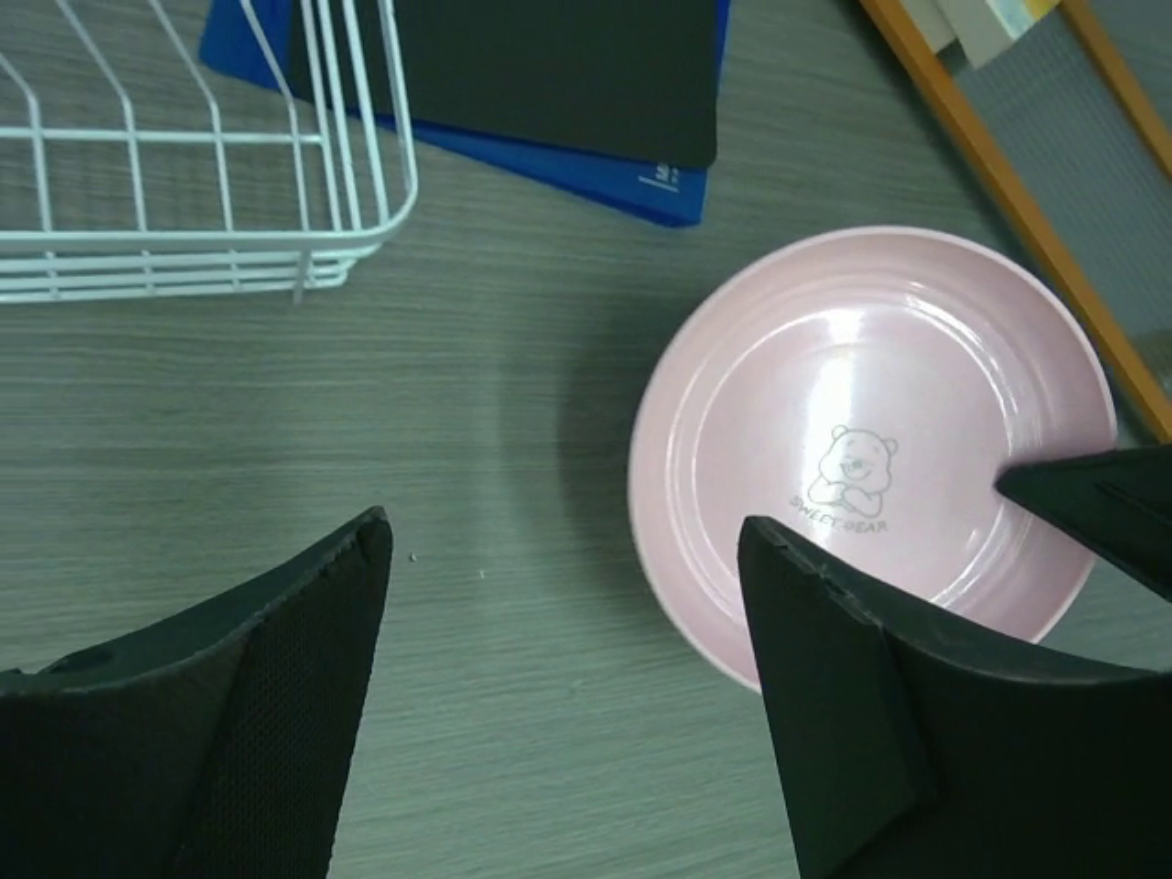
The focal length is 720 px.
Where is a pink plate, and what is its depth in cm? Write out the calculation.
Location: (852, 392)
Edge pixels: (631, 487), (1111, 406)
Size in the image = sqrt((1111 - 631)^2 + (487 - 406)^2) = 487 px
Actual size: about 19.9 cm
Depth = focal length * actual size / size in the image = 720 * 19.9 / 487 = 29.4 cm
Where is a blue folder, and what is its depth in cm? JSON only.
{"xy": [661, 193], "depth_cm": 37.5}
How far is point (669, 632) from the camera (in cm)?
35.9
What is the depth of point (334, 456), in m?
0.31
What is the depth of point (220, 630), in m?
0.09
